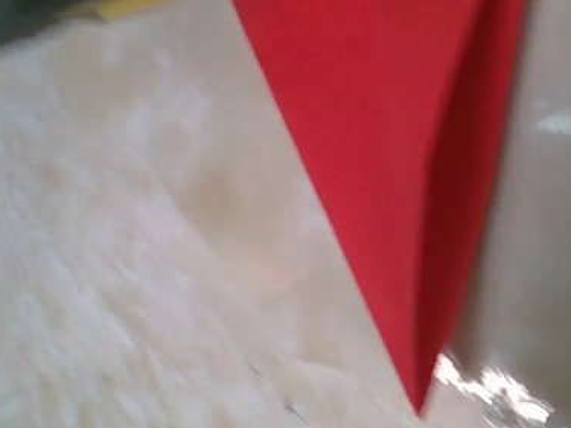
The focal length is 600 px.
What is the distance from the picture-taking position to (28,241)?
0.248 meters

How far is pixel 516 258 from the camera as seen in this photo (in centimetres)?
9.9

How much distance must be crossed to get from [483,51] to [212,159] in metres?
0.079

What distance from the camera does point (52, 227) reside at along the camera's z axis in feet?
0.755

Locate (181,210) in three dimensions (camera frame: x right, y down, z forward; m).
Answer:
(-0.028, -0.001, 0.169)

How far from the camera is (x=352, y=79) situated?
12.0 centimetres

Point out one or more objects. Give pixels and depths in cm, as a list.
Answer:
- paper (390,95): 11.3 cm

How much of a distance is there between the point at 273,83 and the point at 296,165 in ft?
0.063

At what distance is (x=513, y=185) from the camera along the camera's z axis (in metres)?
0.098

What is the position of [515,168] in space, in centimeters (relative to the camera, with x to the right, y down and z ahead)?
(3.9, -0.8, 9.8)

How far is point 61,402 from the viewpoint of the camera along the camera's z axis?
0.794 feet

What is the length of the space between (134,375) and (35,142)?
0.315ft

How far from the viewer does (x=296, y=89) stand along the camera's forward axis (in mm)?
132

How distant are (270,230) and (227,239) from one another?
0.65 inches

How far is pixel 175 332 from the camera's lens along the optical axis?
178 mm

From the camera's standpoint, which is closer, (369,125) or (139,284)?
(369,125)

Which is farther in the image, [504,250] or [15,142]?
[15,142]

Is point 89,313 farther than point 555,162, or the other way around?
point 89,313
